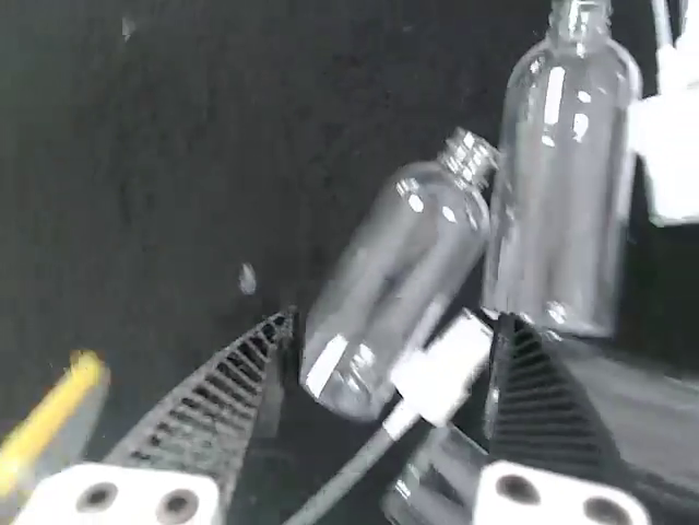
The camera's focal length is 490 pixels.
pixel [379, 93] depth value	21.3 centimeters.
pixel [138, 206] ↔ pixel [379, 93] distance	14.6 centimeters.
estimated depth of pixel [535, 415]	9.3 centimeters.
pixel [671, 161] depth from viewpoint	16.1 centimeters.
pixel [304, 93] camera distance	22.8 centimeters.
pixel [138, 206] depth estimate	27.0 centimeters.
